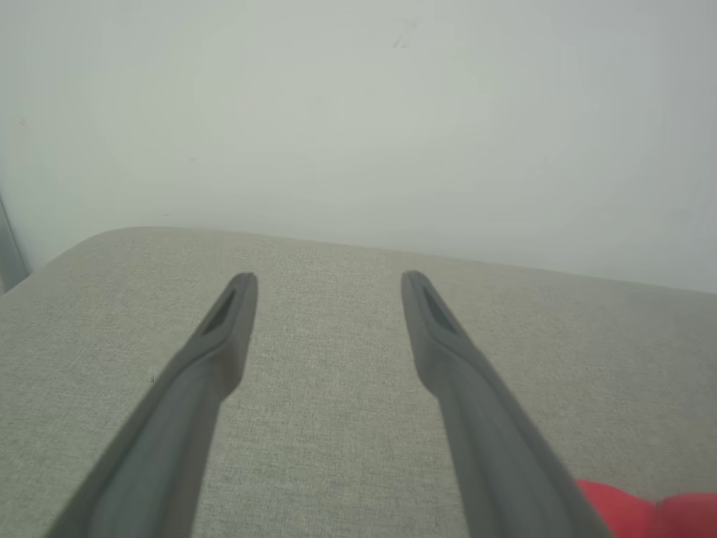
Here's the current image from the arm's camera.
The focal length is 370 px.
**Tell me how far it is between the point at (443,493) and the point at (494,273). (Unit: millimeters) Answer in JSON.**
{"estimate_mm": 309}

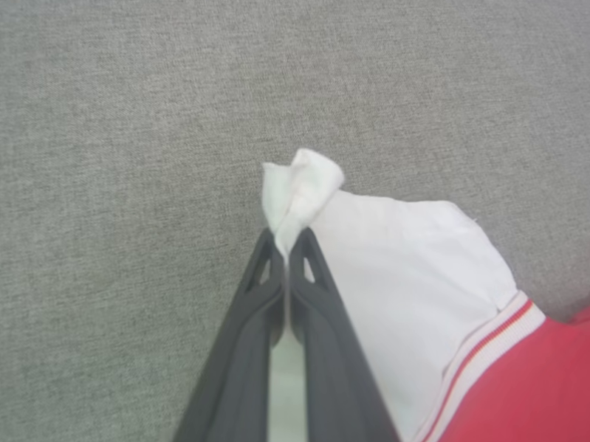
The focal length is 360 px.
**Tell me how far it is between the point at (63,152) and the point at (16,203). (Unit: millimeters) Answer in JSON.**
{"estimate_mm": 28}

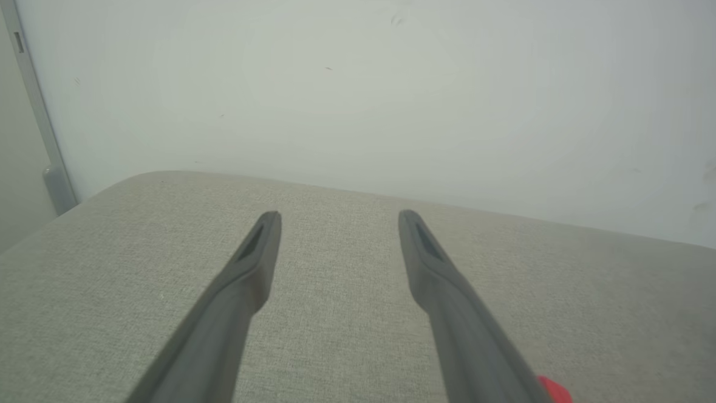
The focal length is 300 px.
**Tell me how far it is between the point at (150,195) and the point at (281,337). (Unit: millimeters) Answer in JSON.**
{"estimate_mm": 296}

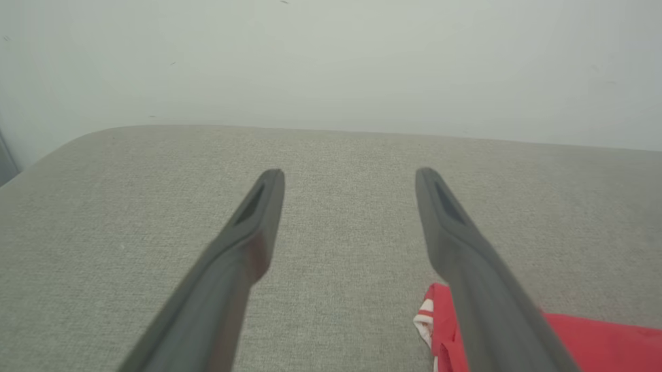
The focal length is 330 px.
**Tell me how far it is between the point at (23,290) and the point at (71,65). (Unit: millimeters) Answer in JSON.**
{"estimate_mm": 560}

